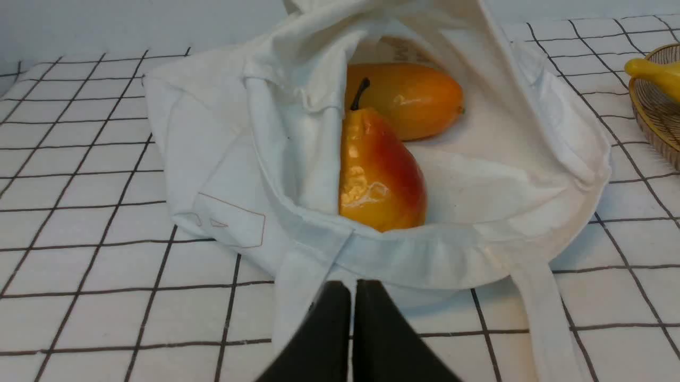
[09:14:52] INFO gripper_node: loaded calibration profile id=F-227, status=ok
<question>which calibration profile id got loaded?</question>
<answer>the calibration profile that got loaded was F-227.</answer>
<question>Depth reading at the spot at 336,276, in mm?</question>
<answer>230 mm</answer>
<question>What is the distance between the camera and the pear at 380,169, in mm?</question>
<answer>240 mm</answer>
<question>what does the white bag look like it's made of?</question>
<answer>cloth, maybe canvas</answer>
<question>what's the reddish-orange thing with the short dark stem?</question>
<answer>a pear</answer>
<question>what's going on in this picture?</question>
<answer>a white cloth bag lies open on a white tiled surface with a couple of pieces of fruit inside, with part of a basket off to the right and dark gripper fingers at the bottom.</answer>
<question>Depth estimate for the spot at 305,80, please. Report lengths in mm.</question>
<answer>263 mm</answer>
